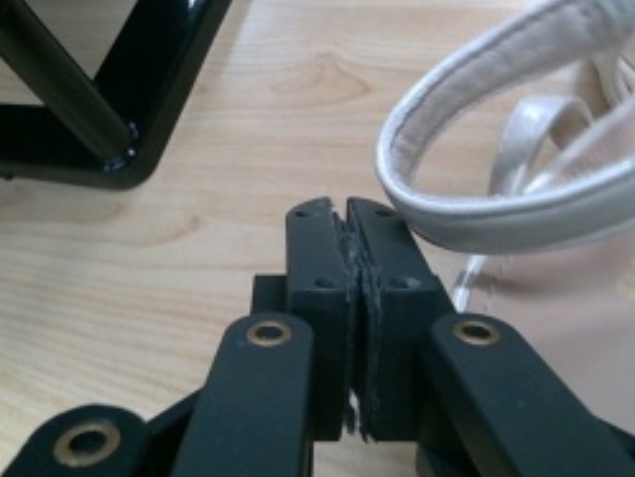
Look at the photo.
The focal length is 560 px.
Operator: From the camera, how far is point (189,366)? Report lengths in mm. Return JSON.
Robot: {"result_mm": 168}
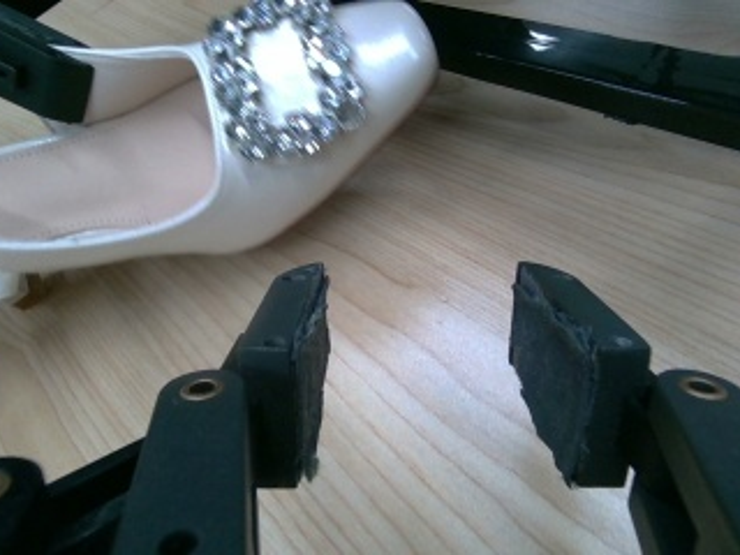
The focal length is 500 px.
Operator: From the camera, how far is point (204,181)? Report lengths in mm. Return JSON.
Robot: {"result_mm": 187}
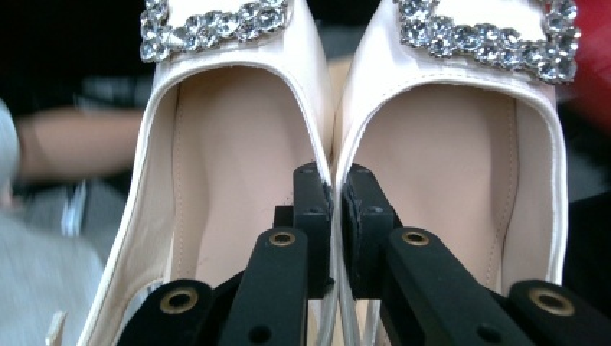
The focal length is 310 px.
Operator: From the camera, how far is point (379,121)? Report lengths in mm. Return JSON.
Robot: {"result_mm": 172}
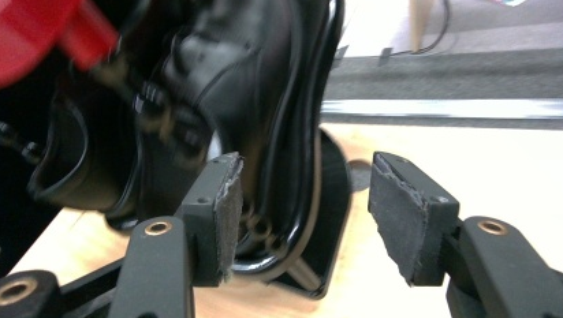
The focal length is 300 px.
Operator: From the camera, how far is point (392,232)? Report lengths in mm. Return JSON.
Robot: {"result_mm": 88}
